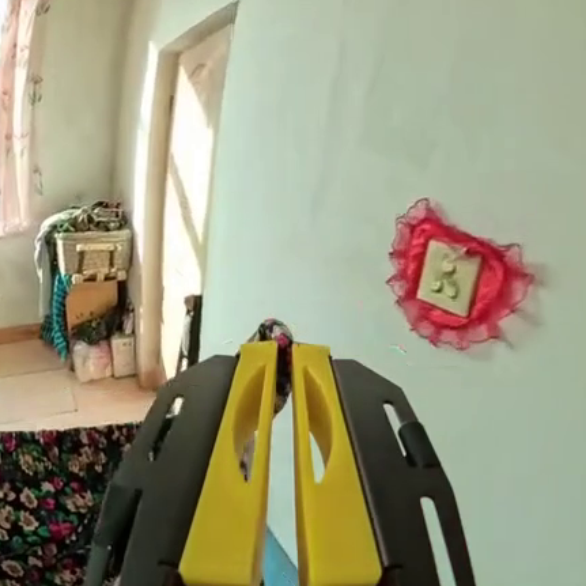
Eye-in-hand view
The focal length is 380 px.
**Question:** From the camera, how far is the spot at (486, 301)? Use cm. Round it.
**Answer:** Approximately 57 cm.

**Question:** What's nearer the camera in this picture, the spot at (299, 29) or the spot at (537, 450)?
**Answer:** The spot at (537, 450).

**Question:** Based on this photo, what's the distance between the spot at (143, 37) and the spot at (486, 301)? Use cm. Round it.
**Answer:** Approximately 286 cm.

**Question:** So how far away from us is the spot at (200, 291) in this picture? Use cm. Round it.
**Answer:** Approximately 169 cm.

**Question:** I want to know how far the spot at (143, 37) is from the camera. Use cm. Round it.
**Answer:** Approximately 230 cm.

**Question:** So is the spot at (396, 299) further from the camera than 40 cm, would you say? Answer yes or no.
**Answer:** Yes.

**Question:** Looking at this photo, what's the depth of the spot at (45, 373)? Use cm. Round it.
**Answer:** Approximately 250 cm.

